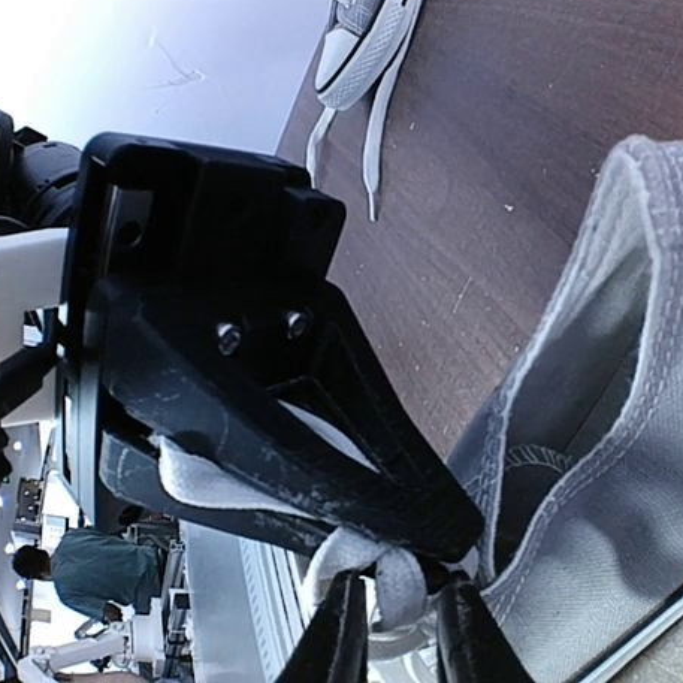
Query: How far do the arm's fingertips sit from the grey shoe at x=676, y=414?
Result: approximately 2.5 inches
